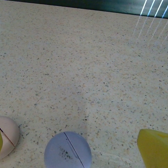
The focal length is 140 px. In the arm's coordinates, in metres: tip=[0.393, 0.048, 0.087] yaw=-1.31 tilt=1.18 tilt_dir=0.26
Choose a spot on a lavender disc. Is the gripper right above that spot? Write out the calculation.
Lavender disc: at (67, 152)
Going straight down, the gripper lands at: (68, 157)
Error right in the image ≈ -0.001 m
Error up in the image ≈ 0.004 m
Image right, in the arm's axes = (cos(yaw), sin(yaw)) = (cos(-1.31), sin(-1.31)) = (0.258, -0.966)
Image up, in the arm's axes = (-sin(yaw), cos(yaw)) = (0.966, 0.258)
Move = error right × image right + error up × image up = -0.001 × (0.258, -0.966) + 0.004 × (0.966, 0.258) = (0.004, 0.002) m
Target = tip + move = (0.393, 0.048) + (0.004, 0.002) = (0.397, 0.050) m
Distance to move = √(0.004² + 0.002²) = 0.004 m
Lined up (within 0.02 m)? 0.004 < 0.02, so yes
